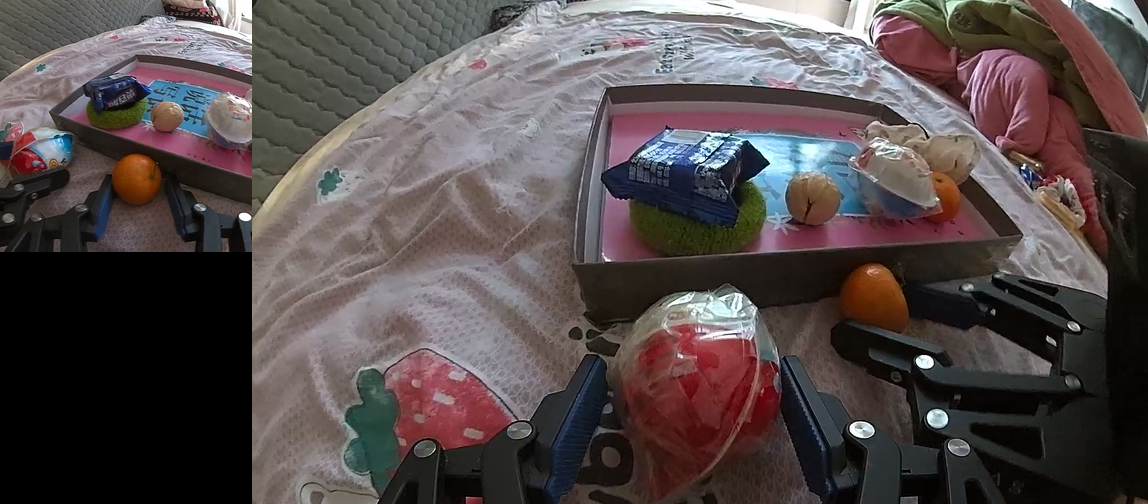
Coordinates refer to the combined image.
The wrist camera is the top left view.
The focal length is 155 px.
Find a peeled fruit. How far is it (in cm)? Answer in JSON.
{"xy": [167, 116], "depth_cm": 14.5}
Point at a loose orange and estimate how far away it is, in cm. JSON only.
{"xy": [136, 178], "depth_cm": 10.1}
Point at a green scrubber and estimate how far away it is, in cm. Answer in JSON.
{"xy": [118, 116], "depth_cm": 16.4}
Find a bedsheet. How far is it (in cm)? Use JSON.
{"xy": [17, 93], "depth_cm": 27.8}
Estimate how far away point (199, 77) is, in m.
0.262
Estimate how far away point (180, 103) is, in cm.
20.2
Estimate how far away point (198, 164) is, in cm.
10.0
